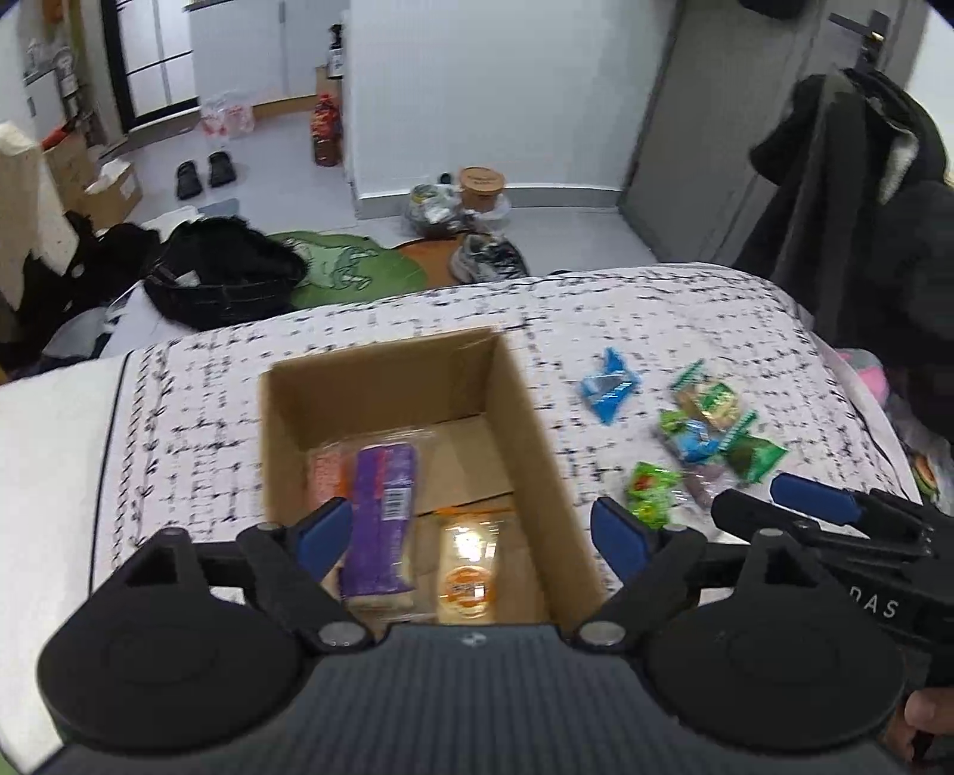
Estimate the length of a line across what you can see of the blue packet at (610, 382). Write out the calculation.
Actual size: about 4.6 cm
Opposite edges: (590, 407), (625, 366)
Size in the image = sqrt((625 - 590)^2 + (407 - 366)^2) = 54 px
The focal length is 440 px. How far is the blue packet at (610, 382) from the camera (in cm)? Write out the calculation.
Distance from the camera = focal length * actual size / size in the image = 440 * 4.6 / 54 = 37.5 cm
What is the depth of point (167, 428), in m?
0.320
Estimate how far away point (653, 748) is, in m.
0.036
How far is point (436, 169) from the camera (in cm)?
124.6
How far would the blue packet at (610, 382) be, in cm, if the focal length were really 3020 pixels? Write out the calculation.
Distance from the camera = focal length * actual size / size in the image = 3020 * 4.6 / 54 = 257.3 cm
